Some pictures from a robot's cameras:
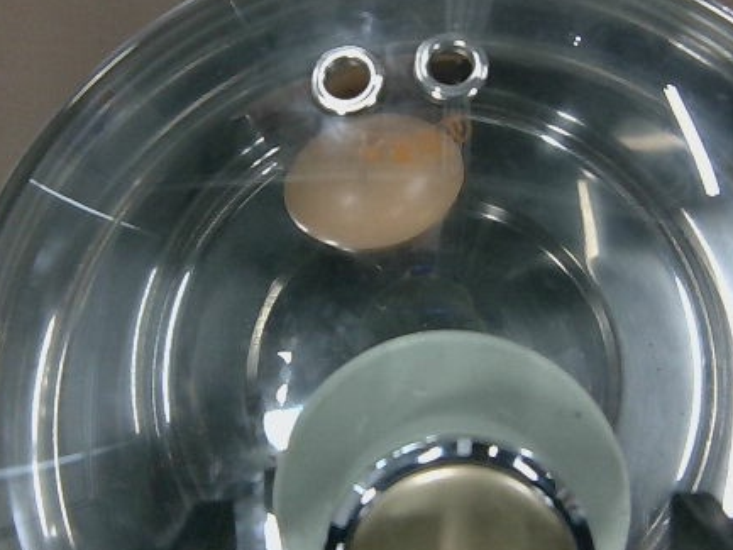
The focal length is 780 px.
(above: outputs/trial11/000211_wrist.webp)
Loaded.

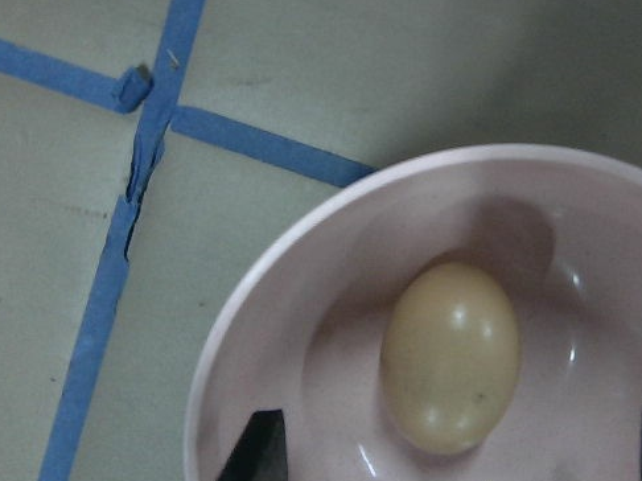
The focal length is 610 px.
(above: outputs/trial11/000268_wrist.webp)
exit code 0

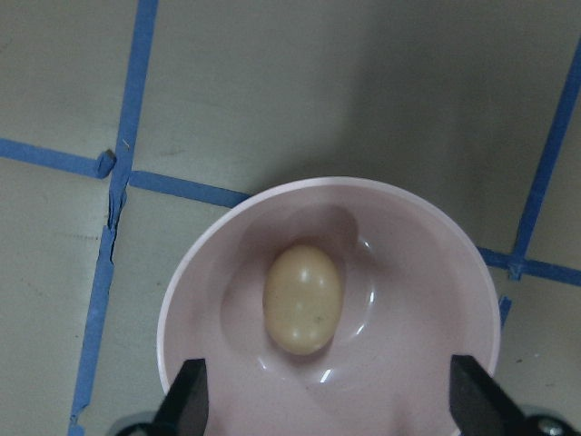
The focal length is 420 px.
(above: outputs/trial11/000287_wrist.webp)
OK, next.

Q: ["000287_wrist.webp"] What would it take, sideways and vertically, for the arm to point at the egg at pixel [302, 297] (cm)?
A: Approximately 0.8cm to the left and 1.6cm up.
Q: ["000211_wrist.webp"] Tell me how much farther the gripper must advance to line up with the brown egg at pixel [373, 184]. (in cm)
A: 9.2cm in the pointing direction.
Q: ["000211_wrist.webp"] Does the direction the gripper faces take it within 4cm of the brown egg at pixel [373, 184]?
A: nope
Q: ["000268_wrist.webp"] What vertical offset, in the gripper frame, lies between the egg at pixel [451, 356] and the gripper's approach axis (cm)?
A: Target offset 1.5cm up.
